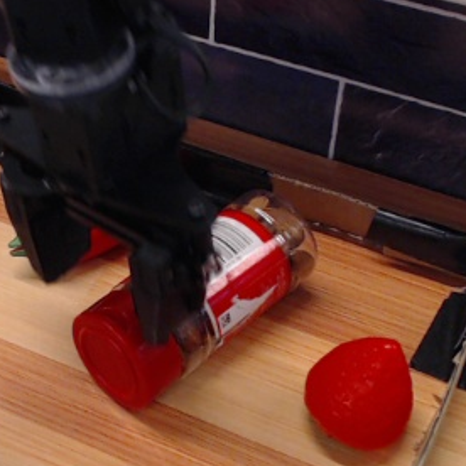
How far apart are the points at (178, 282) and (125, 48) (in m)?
0.081
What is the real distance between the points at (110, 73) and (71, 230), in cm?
10.6
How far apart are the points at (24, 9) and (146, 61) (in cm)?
4.6
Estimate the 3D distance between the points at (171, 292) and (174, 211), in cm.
3.2
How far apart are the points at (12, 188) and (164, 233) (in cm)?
6.7
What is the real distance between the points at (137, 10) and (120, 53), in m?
0.014
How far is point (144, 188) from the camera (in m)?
0.335
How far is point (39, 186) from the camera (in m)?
0.375
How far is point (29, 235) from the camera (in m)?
0.384
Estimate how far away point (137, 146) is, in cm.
34.0
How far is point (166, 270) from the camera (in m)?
0.336
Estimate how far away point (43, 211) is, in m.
0.382
